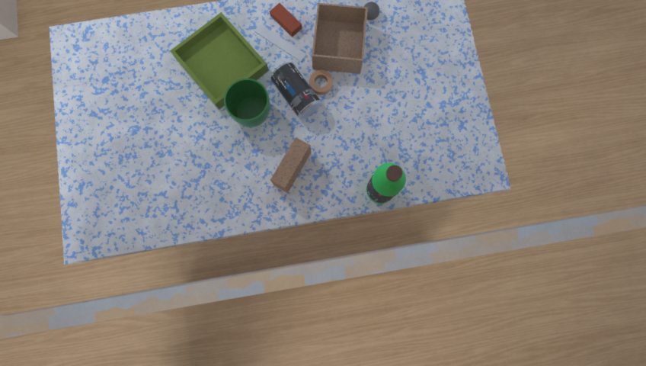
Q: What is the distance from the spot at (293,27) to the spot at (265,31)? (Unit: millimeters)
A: 74 millimetres
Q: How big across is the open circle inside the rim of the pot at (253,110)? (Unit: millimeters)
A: 93 millimetres
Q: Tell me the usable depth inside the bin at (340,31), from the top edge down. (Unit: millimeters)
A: 68 millimetres
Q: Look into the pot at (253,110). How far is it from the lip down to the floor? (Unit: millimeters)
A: 78 millimetres
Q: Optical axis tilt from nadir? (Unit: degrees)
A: 10°
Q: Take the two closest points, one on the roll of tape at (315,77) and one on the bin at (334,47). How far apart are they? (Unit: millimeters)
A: 8 millimetres
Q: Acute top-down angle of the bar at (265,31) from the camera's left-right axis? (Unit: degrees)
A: 35°
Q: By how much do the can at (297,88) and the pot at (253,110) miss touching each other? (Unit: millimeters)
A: 31 millimetres
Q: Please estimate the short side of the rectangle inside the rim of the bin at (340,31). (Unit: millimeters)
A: 110 millimetres
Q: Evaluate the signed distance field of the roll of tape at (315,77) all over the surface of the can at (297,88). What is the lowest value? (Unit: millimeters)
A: 7 millimetres
